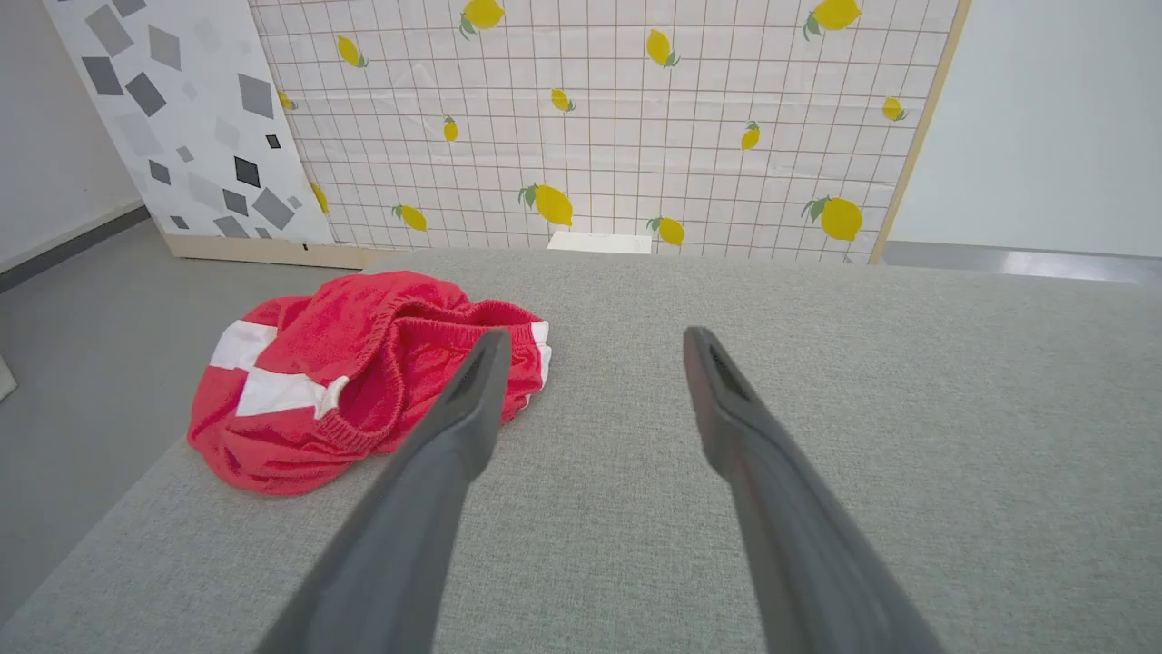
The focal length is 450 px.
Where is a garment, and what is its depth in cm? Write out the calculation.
Position in the image: (337, 361)
Edges: (188, 431), (529, 311)
Apparent size = sqrt((529 - 188)^2 + (431 - 311)^2) = 361 px
Actual size ≈ 23.5 cm
Depth = focal length * actual size / apparent size = 450 * 23.5 / 361 = 29.3 cm
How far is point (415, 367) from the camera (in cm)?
28.5
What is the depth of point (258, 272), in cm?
120.1
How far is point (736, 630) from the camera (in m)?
0.186
